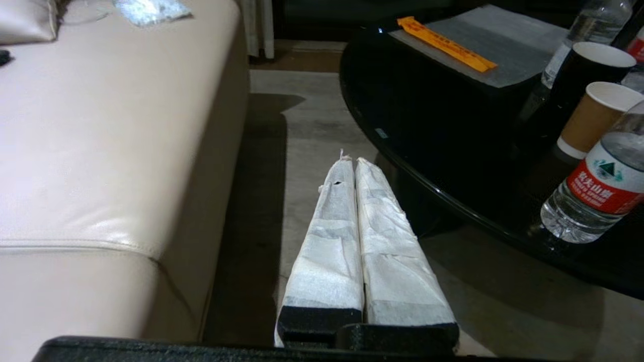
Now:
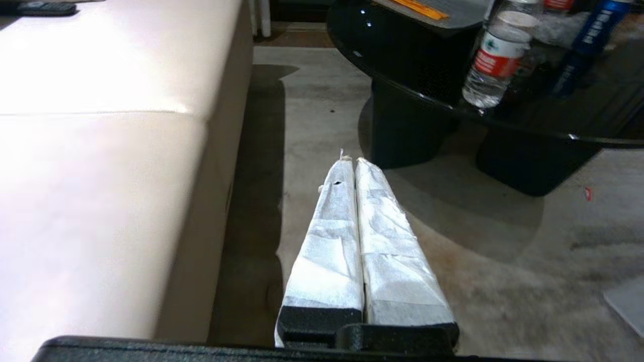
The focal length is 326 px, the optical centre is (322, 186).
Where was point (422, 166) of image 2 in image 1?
[450, 237]
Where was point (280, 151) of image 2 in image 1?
[279, 213]
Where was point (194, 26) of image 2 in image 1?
[162, 85]
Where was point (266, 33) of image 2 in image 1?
[269, 55]
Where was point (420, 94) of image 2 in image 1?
[477, 217]
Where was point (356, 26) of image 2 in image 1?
[378, 82]
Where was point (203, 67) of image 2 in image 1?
[163, 160]
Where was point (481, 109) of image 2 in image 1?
[571, 249]
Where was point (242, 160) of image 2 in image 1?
[232, 225]
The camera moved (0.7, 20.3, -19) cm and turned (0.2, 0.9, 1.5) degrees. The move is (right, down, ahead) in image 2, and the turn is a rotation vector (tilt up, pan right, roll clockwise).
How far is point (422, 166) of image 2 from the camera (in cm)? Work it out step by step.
Match in image 1: (450, 237)
Lens distortion: small
Without the rotation = (450, 237) rotated by (-0.2, -0.9, -1.5) degrees = (445, 235)
Parallax in y = 235 − 166 = 69 px
Pixels from centre = 235 − 186 = 49 px
Depth = (focal length × move down − pixels from centre × move ahead) ÷ parallax = (326 × 20.3 − 49 × (-19)) ÷ 69 = (6617.8 − (-931)) ÷ 69 = 7548.8 ÷ 69 = 109.4 cm
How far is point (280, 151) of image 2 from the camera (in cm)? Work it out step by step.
Match in image 1: (279, 213)
Lens distortion: small
Without the rotation = (279, 213) rotated by (-0.2, -0.9, -1.5) degrees = (275, 215)
Parallax in y = 215 − 151 = 64 px
Pixels from centre = 215 − 186 = 29 px
Depth = (focal length × move down − pixels from centre × move ahead) ÷ parallax = (326 × 20.3 − 29 × (-19)) ÷ 64 = (6617.8 − (-551)) ÷ 64 = 7168.8 ÷ 64 = 112.0 cm
